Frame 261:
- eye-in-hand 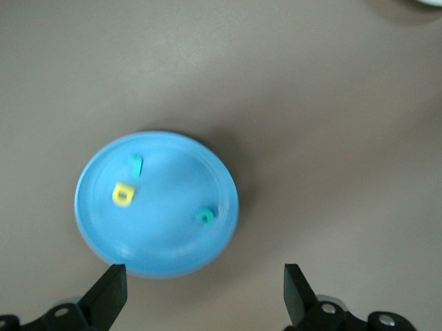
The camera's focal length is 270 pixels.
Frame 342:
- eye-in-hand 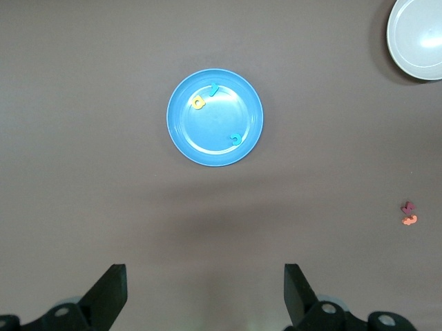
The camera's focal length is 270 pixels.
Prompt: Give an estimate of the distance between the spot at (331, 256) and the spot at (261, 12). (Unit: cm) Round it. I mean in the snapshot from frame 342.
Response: 56cm

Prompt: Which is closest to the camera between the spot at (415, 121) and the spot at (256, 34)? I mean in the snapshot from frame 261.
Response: the spot at (256, 34)

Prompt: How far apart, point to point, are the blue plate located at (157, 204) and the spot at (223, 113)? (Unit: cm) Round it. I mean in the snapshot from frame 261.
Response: 14cm

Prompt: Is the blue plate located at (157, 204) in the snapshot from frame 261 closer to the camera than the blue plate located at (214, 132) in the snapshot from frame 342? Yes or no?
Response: yes

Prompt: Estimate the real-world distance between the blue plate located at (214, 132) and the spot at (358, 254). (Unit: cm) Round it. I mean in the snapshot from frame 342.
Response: 44cm

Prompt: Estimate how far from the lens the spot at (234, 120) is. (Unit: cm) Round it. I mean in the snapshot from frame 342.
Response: 56cm

